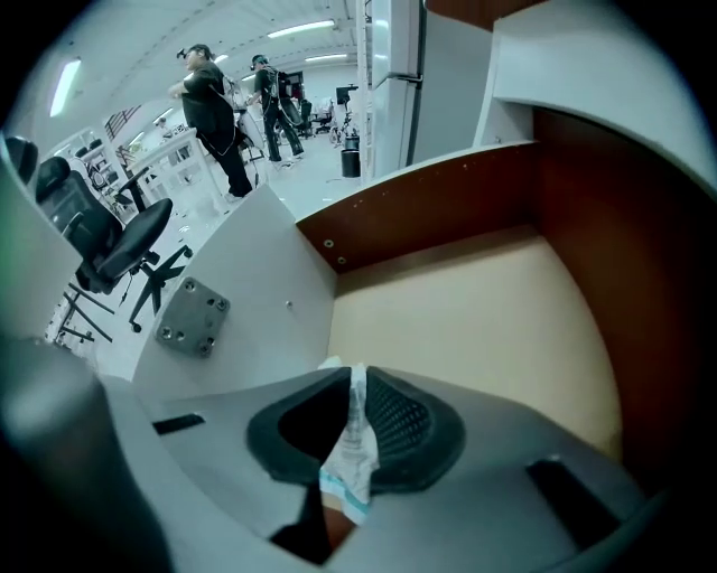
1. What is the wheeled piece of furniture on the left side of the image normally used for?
It is normally used for sitting, typically while working at a desk.
2. distance the open drawer at pixel 472,326 and the spot at pixel 336,151
Tell me briefly.
Roughly 319.7 cm in a straight line.
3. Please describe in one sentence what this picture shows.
A gripper holds a crumpled whitish item in front of an open, empty compartment with a pale base and brown inner walls, while two people in dark clothing stand in a bright room in the background.
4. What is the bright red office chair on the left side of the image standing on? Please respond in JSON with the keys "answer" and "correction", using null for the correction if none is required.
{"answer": "The chair is standing on the floor.", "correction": "The office chair on the left is black, not bright red."}
